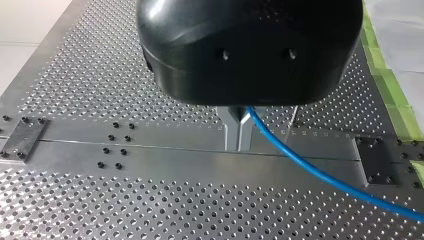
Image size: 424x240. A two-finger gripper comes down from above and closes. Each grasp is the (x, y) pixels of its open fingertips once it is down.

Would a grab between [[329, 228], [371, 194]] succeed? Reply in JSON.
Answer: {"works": true}

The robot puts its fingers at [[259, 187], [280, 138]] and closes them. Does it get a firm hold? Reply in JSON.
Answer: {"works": false, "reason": "off_balance"}

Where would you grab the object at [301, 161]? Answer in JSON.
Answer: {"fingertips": [[312, 208], [328, 186]]}

